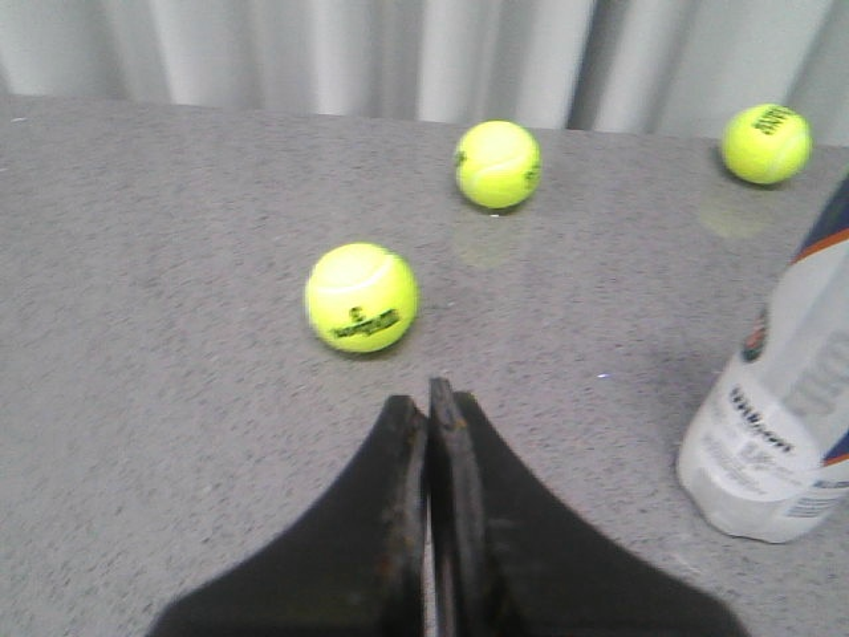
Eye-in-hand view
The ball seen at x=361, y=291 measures 67 mm across.
